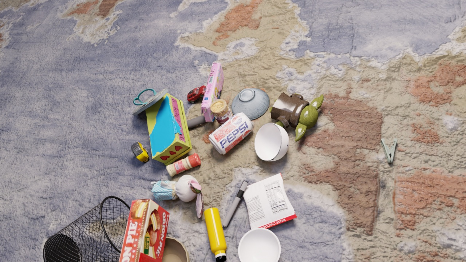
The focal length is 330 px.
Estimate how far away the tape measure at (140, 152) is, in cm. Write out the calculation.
Edges: (133, 144), (147, 161)
Actual size ~ 7.8 cm
Apparent size = sqrt((147 - 133)**2 + (161 - 144)**2) = 22 px
Distance from the camera = focal length * actual size / apparent size = 330 * 7.8 / 22 = 117.0 cm
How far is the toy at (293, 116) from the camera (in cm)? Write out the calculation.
Edges: (269, 108), (320, 108)
Actual size ~ 15.6 cm
Apparent size = 320 - 269 = 51 px
Distance from the camera = focal length * actual size / apparent size = 330 * 15.6 / 51 = 100.9 cm
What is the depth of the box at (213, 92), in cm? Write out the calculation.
Edges: (220, 64), (205, 121)
Actual size ~ 20.7 cm
Apparent size = sqrt((220 - 205)**2 + (121 - 64)**2) = 59 px
Distance from the camera = focal length * actual size / apparent size = 330 * 20.7 / 59 = 115.8 cm
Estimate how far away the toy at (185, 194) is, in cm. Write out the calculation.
Edges: (151, 182), (203, 205)
Actual size ~ 17.3 cm
Apparent size = sqrt((203 - 151)**2 + (205 - 182)**2) = 57 px
Distance from the camera = focal length * actual size / apparent size = 330 * 17.3 / 57 = 100.2 cm
